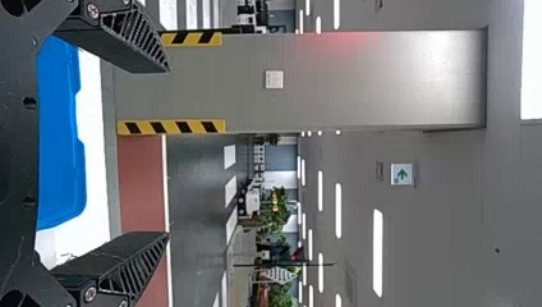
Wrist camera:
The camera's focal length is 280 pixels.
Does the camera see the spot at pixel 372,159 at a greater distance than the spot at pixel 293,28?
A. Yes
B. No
B

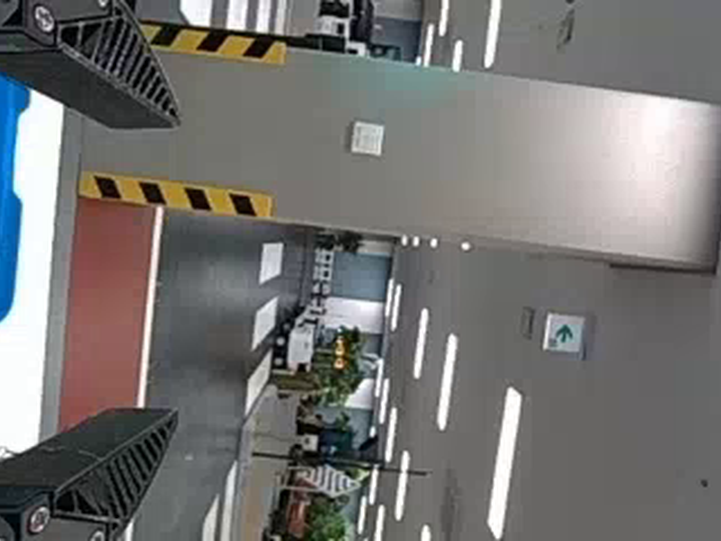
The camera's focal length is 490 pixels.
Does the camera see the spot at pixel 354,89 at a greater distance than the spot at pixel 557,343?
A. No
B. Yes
A

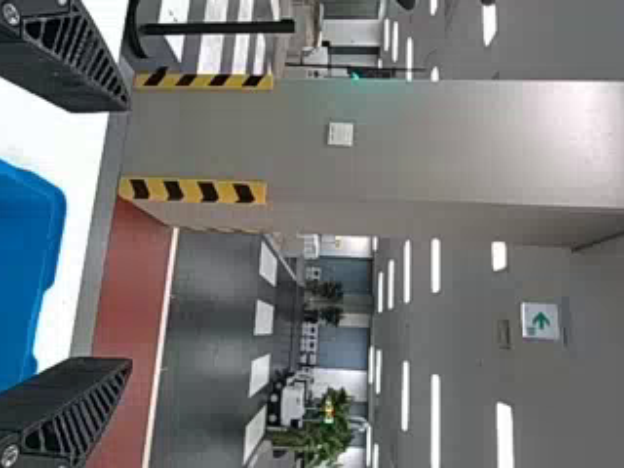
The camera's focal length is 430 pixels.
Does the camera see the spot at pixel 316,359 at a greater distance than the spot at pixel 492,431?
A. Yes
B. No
A

